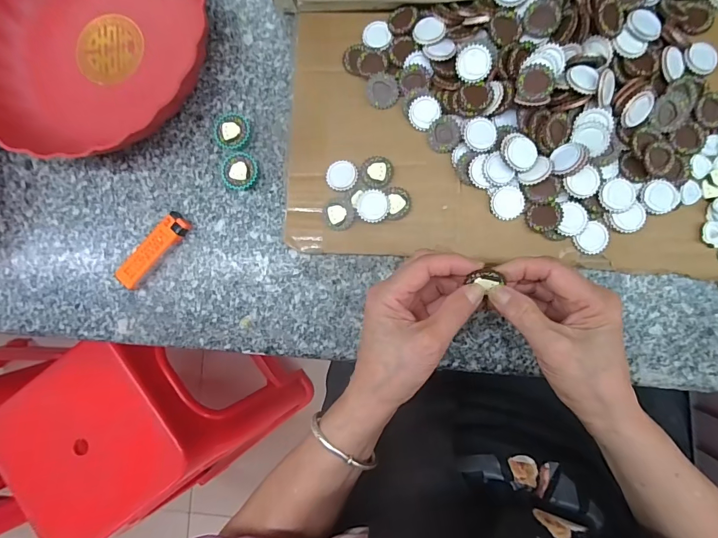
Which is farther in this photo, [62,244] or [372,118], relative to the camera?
[62,244]

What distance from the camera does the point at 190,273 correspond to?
0.37 m

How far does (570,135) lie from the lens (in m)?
0.31

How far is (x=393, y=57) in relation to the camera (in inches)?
13.41

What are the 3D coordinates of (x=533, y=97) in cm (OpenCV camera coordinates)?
(13.6, -13.3, 29.5)

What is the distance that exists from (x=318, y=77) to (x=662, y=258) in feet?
1.09

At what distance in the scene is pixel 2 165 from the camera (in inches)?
15.78

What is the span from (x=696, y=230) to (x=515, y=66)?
198mm

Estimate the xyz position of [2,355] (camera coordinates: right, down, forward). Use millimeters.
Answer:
(-947, 228, 1094)

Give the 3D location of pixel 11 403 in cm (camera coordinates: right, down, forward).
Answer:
(-57.7, 22.3, 68.4)

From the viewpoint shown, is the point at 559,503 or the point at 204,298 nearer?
the point at 559,503

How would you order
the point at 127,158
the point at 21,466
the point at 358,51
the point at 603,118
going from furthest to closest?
the point at 21,466 → the point at 127,158 → the point at 358,51 → the point at 603,118

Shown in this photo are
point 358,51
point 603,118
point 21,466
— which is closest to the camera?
point 603,118

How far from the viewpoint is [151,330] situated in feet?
1.23

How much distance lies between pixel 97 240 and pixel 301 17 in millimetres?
285

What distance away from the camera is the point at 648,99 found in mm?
292

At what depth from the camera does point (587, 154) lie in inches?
11.75

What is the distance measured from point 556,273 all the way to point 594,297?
0.03 meters

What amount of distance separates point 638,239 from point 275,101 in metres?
0.34

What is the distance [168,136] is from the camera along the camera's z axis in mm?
380

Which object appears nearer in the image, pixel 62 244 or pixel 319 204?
pixel 319 204

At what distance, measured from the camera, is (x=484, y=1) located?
1.040 ft

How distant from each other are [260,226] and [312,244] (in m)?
0.05
